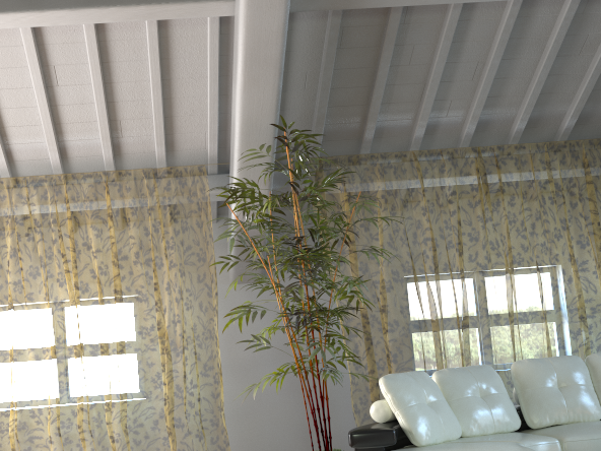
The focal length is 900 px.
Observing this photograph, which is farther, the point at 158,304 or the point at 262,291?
the point at 158,304

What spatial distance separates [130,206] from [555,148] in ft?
20.9

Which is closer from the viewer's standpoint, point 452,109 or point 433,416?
point 433,416

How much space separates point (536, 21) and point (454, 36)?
0.60m

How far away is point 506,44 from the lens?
22.7 feet

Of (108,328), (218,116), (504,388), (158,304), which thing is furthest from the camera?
(158,304)

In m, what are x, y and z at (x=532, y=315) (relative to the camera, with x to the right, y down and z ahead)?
(3.12, 1.23, 12.45)

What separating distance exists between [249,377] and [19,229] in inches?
323

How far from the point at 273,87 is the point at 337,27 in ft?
2.39

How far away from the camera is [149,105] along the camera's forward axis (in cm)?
694

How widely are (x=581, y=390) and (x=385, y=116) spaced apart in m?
2.88

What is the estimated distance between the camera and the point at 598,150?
42.9 ft

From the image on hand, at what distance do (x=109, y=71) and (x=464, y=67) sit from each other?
2709 millimetres

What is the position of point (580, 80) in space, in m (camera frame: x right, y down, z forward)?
(2.21, -1.14, 7.48)

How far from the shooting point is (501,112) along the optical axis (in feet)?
25.1

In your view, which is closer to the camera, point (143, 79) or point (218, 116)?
point (143, 79)

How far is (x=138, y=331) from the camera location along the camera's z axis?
46.5 ft

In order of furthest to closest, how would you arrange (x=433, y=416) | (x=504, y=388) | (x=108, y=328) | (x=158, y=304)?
1. (x=158, y=304)
2. (x=108, y=328)
3. (x=504, y=388)
4. (x=433, y=416)

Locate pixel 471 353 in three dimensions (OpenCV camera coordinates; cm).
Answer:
(238, 180, 1273)

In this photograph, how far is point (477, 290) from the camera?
1285 centimetres

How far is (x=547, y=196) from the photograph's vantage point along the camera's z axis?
13076mm

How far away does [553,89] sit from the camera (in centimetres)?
752

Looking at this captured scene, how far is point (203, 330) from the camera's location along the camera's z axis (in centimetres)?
1386
